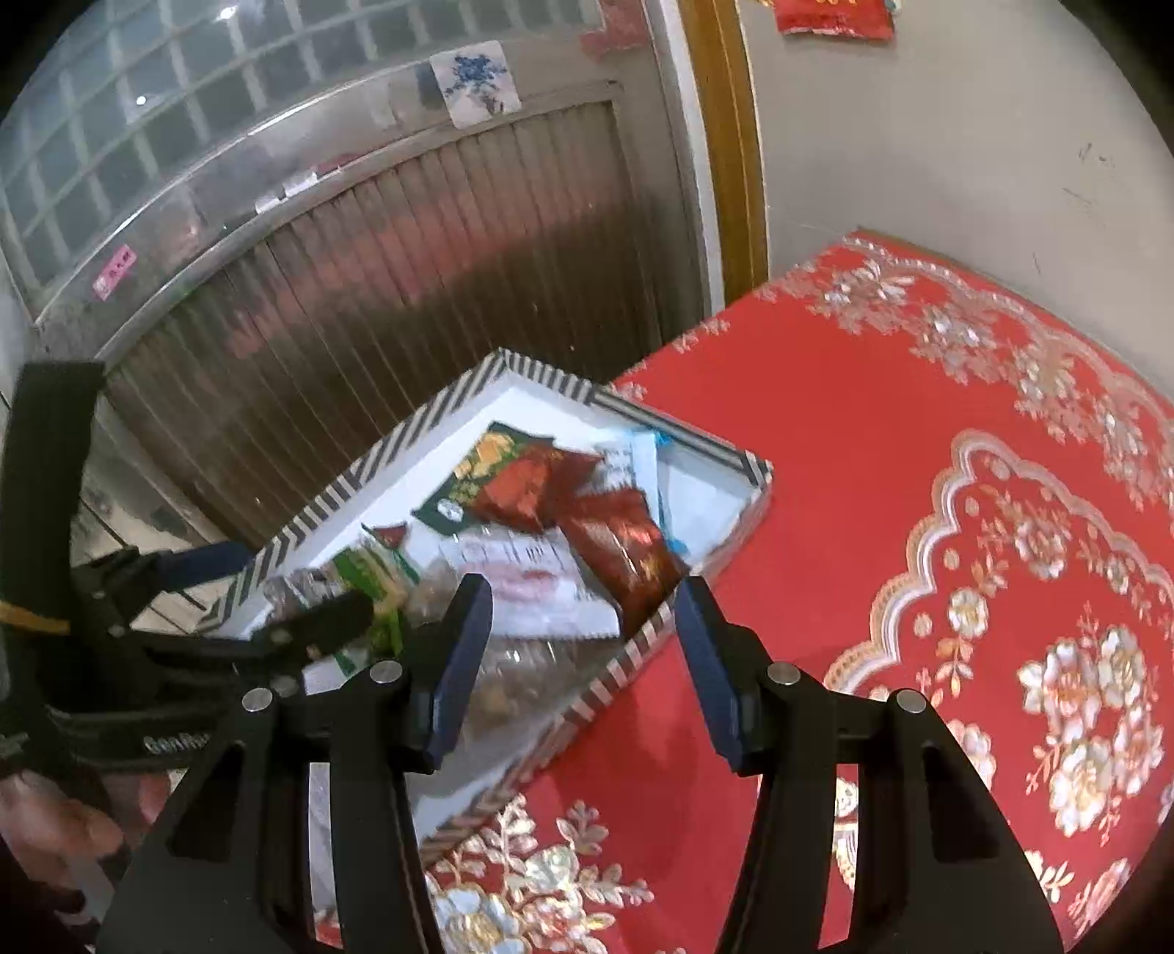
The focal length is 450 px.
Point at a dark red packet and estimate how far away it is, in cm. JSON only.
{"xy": [613, 531], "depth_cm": 18.6}
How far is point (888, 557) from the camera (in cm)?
19.3
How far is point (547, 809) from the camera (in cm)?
15.9
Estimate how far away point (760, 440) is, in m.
0.26
